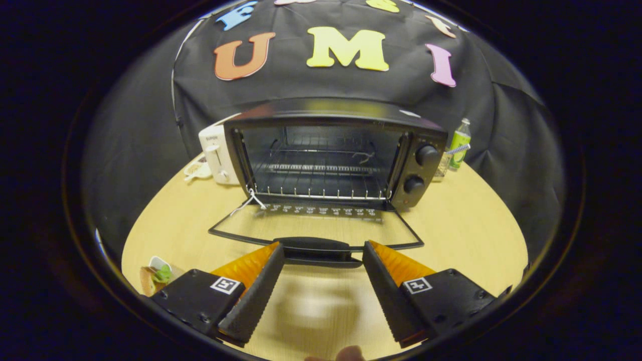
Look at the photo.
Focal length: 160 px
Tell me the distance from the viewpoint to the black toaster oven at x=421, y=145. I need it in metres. ~0.201 metres
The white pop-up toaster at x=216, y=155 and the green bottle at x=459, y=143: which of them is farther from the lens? The green bottle
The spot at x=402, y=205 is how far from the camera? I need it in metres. ~0.277 metres
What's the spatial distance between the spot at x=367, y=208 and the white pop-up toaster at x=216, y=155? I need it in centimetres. ~33.7 centimetres
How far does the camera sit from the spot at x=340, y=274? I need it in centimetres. ~18.7 centimetres
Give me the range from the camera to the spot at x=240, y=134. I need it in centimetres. ~21.3 centimetres
